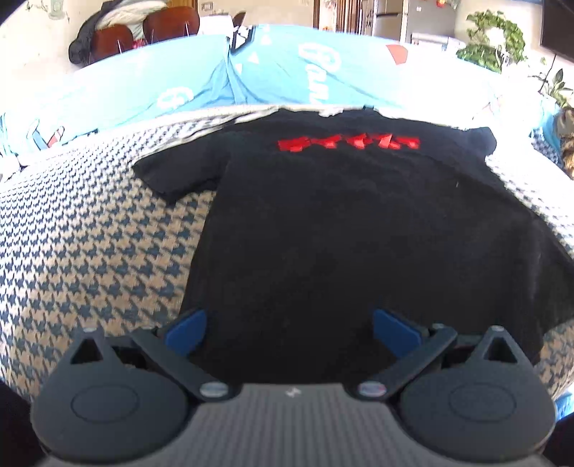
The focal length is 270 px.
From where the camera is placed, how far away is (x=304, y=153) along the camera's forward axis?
31.2 cm

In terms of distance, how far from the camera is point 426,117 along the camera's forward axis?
0.47 meters

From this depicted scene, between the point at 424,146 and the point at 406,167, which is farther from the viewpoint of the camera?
the point at 424,146

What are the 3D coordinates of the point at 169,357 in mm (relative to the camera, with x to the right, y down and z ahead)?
(-39, 34, 73)

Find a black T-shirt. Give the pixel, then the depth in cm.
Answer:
(341, 234), 20.2 cm

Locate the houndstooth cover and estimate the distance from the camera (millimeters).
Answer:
[90, 259], 202 millimeters

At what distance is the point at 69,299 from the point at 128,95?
45.1 centimetres

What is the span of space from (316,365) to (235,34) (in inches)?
21.83

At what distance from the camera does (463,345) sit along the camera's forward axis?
0.08 metres

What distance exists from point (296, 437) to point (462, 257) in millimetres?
207

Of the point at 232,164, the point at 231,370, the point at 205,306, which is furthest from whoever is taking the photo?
the point at 232,164

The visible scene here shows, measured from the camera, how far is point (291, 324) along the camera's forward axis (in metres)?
0.15

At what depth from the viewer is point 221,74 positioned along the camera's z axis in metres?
0.42

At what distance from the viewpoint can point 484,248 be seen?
0.20m

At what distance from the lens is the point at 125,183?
0.961 ft

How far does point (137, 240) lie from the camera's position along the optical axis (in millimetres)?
222

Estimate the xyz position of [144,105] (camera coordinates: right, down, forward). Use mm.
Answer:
(-297, -286, 420)

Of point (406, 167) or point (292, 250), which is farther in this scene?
point (406, 167)

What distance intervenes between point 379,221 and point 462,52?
190.0 cm
